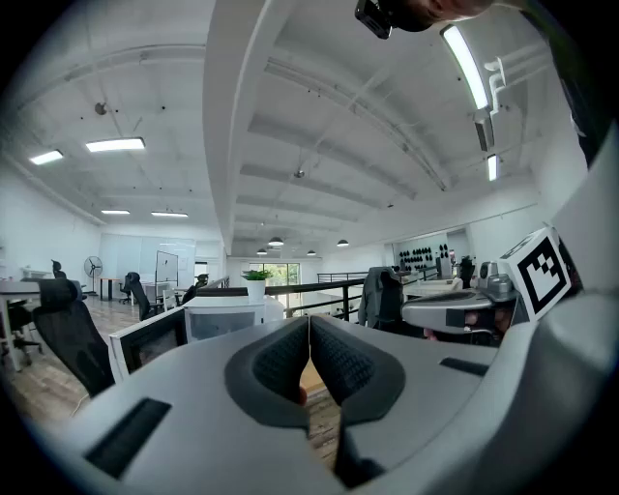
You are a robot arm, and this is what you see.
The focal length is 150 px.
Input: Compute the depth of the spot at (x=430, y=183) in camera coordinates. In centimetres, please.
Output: I'd say 397.0 cm.
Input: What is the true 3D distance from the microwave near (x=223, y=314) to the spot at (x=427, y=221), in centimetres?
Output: Approximately 704.5 cm.
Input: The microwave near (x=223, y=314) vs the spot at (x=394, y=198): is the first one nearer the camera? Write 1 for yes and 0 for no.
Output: 1
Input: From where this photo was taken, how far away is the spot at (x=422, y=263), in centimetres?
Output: Maybe 633.4 cm.
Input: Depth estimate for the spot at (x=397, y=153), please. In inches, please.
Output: Looks like 114.5 in.
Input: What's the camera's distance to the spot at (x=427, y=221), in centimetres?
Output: 506.2 cm.
